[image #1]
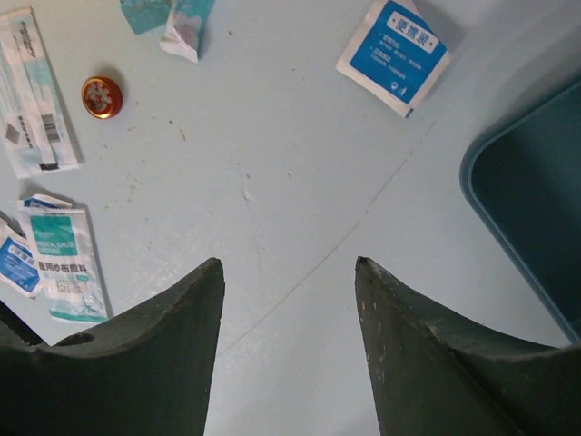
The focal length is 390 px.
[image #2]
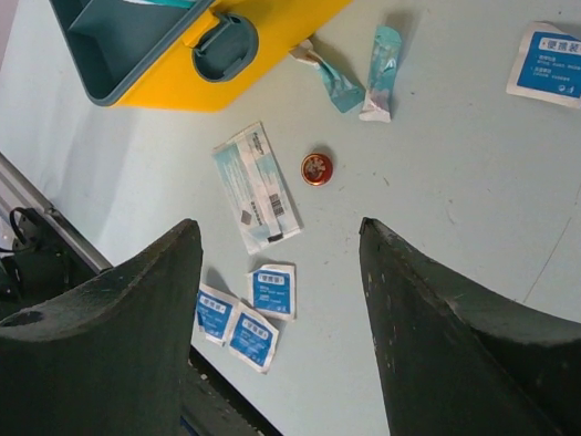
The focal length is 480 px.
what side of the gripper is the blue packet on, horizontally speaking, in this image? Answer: Right.
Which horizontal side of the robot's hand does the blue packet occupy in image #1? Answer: Right.
